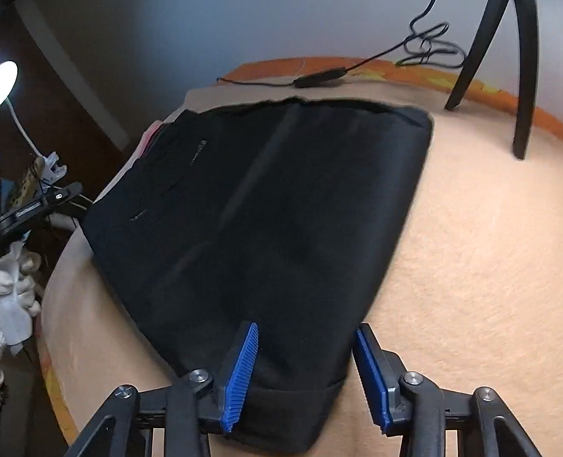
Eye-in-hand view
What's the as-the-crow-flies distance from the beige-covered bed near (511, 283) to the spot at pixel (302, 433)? 14.8 cm
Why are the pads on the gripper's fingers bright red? The pads on the gripper's fingers are blue, not red.
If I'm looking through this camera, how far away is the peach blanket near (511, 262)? 11.7 cm
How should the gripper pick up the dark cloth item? Pinch a raised fold or an edge of the fabric and lift it slowly so it doesn't slip or drag.
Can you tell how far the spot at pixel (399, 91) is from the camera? 24.7 cm
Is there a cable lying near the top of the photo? Yes, a black one.
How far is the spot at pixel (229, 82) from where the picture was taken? 39.7 cm
